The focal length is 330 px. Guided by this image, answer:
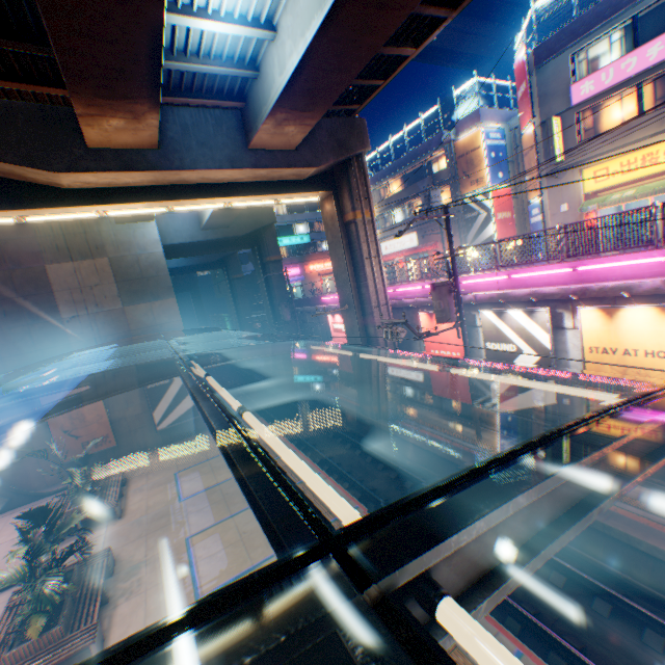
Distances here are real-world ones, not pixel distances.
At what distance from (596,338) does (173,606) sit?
14697mm

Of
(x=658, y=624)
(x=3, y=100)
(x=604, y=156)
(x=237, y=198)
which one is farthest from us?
(x=604, y=156)

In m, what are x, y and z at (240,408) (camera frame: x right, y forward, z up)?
(-0.92, 3.34, -0.77)

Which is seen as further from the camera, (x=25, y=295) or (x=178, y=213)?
(x=178, y=213)

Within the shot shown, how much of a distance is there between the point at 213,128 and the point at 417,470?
1695 cm

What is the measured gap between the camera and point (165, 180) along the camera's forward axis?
1275cm

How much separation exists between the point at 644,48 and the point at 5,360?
35389mm

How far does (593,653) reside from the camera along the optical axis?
7.46 metres

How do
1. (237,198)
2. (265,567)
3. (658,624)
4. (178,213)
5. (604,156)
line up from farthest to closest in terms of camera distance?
(178,213), (604,156), (237,198), (658,624), (265,567)

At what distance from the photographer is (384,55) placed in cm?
1161

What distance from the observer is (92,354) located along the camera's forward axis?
12.3m

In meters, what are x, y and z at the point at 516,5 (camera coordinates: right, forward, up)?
(19.10, 34.44, 33.85)

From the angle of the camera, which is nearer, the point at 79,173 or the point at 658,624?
the point at 658,624

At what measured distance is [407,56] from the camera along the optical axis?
1208 cm

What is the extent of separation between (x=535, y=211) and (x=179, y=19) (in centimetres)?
2259

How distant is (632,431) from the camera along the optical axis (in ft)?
6.02

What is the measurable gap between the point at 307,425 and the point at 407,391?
24.7 ft

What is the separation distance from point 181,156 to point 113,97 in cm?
342

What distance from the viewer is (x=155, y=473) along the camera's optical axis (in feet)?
57.9

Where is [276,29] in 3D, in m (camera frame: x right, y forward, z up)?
(-1.58, 9.44, 8.60)

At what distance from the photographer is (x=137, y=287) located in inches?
807

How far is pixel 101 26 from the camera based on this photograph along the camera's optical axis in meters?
6.68

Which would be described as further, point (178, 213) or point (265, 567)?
point (178, 213)
